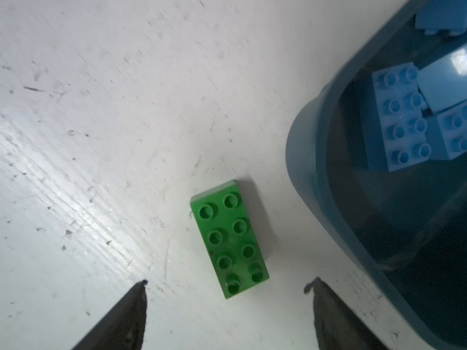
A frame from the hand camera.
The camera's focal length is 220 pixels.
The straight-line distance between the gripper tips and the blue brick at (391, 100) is 13.9 centimeters.
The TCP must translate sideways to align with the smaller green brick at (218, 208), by 0.7 centimeters to the left.
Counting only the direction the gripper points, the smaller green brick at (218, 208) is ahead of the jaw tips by 4.8 centimeters.
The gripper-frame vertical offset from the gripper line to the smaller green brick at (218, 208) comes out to 0.6 centimeters up.
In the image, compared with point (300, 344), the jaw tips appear higher.
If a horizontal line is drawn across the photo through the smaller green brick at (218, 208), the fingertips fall below it.
